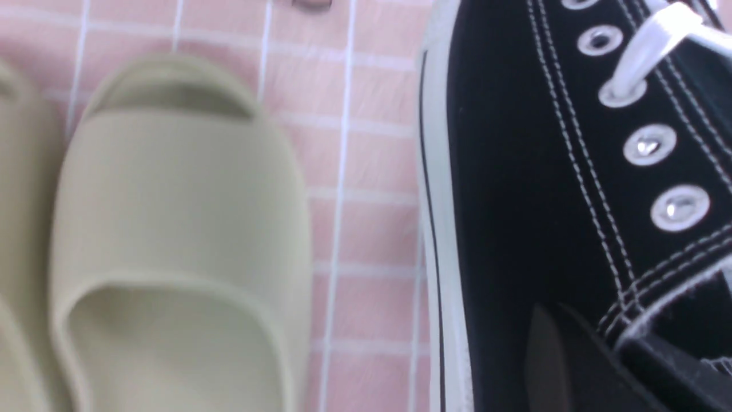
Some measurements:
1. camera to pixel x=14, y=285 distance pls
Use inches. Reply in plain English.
Depth: 8.0 inches.
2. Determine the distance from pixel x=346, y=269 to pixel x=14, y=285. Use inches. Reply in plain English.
Straight line: 5.9 inches.
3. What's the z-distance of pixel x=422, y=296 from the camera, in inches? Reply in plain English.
That's 11.3 inches.
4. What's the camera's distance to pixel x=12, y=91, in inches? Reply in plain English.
Approximately 9.8 inches.
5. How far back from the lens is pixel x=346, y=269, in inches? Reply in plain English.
Looks like 11.2 inches.
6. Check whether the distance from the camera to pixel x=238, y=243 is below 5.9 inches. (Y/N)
N.
